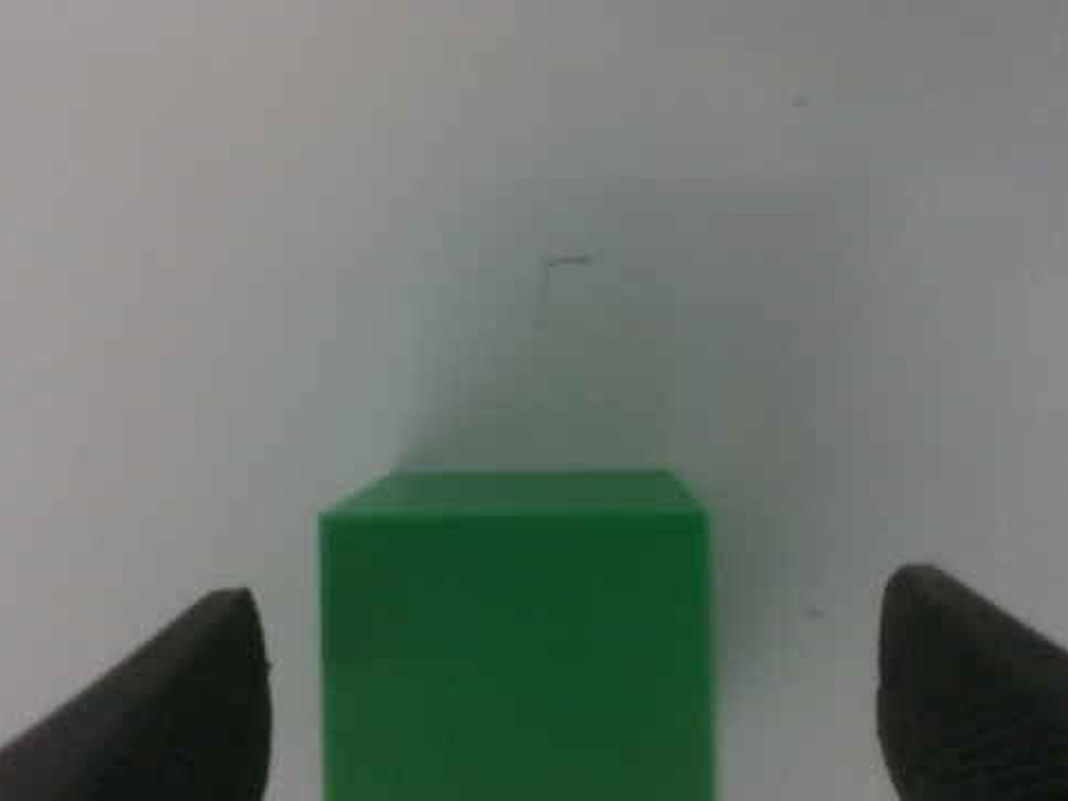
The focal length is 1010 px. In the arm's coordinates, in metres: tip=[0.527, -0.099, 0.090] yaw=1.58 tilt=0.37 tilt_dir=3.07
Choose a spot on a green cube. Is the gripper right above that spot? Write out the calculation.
Green cube: at (512, 628)
Going straight down, the gripper lands at: (574, 628)
Offset right in the picture ≈ -0.009 m
Offset up in the picture ≈ 0.000 m
Picture right, in the arm's axes = (cos(yaw), sin(yaw)) = (cos(1.58), sin(1.58)) = (-0.009, 1.000)
Picture up, in the arm's axes = (-sin(yaw), cos(yaw)) = (-1.000, -0.009)
Move = offset right × picture right + offset up × picture up = -0.009 × (-0.009, 1.000) + 0.000 × (-1.000, -0.009) = (0.000, -0.009) m
Goal = tip + move = (0.527, -0.099) + (0.000, -0.009) = (0.527, -0.108) m
Distance to move = √(0.000² + (-0.009)²) = 0.009 m
Lined up (within 0.02 m)? 0.009 < 0.02, so yes
